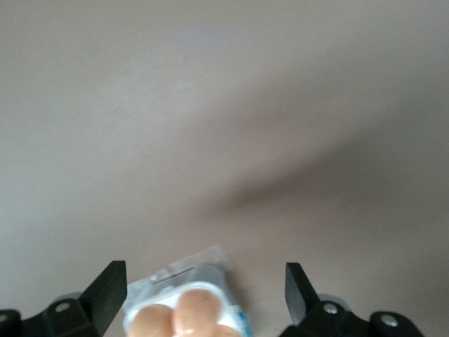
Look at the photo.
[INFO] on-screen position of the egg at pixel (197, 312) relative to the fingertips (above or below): Below
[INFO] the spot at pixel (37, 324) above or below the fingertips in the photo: Below
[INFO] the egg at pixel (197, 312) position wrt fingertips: Left 1.4cm, then down 7.8cm, then forward 7.2cm
